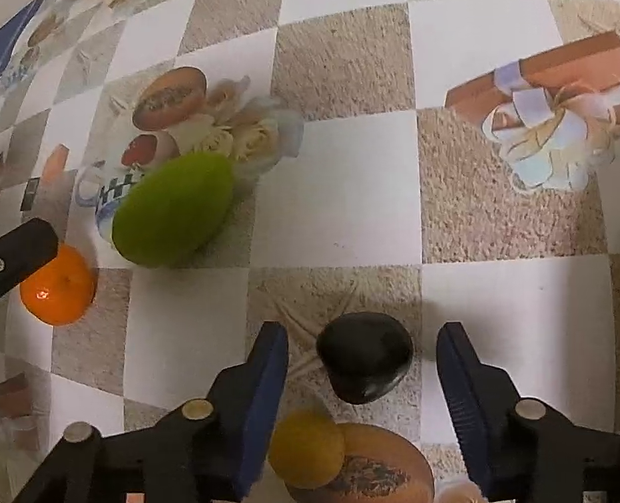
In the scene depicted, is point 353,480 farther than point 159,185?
No

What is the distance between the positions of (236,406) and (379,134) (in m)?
0.110

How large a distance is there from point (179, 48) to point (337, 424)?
210 millimetres

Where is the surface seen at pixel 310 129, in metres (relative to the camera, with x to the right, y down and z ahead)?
(-0.001, -0.049, 0.161)

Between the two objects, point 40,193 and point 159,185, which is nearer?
point 159,185

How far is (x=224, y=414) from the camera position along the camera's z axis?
3.21 inches

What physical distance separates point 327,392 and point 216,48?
17.7 cm

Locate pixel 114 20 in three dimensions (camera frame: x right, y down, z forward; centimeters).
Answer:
(-15.7, -17.4, 25.4)

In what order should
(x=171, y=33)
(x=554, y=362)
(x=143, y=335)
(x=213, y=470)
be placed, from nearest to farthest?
(x=213, y=470) → (x=554, y=362) → (x=143, y=335) → (x=171, y=33)

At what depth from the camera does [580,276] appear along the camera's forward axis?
11.1 cm

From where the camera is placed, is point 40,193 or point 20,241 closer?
point 20,241

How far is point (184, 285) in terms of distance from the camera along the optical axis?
167 millimetres

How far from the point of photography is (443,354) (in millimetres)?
109

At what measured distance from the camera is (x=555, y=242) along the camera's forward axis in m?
0.117

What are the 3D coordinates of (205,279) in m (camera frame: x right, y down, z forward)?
(-0.043, 0.012, 0.163)

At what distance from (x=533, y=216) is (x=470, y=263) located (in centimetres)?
2.7

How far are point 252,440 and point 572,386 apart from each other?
0.097 m

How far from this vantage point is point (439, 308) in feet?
0.418

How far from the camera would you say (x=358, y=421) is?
12.8 centimetres

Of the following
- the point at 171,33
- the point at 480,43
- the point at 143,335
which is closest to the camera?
the point at 480,43

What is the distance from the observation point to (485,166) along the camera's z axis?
131mm

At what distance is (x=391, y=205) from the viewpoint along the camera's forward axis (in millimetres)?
141

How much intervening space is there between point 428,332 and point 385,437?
3.8cm
